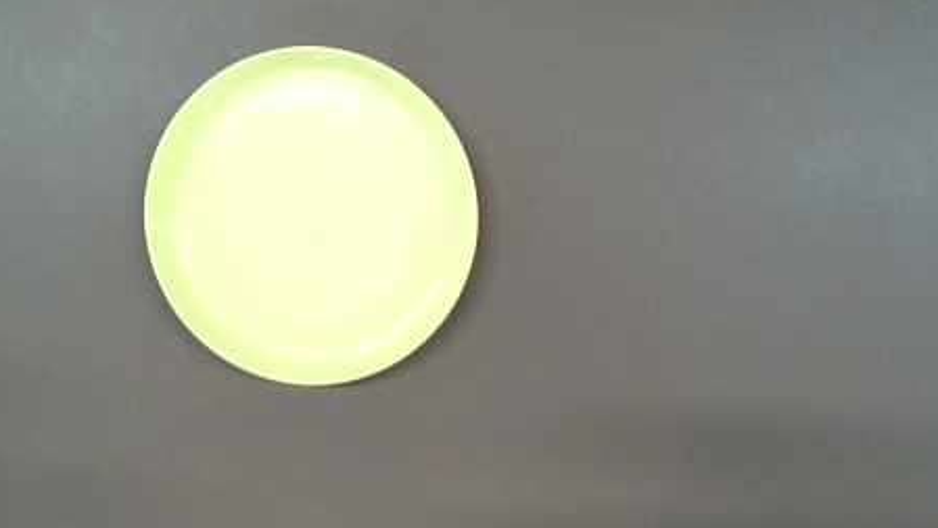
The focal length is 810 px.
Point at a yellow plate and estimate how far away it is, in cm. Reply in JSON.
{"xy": [312, 190], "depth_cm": 45.2}
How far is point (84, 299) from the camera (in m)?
0.473
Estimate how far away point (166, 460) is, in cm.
48.4
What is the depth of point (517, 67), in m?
0.442
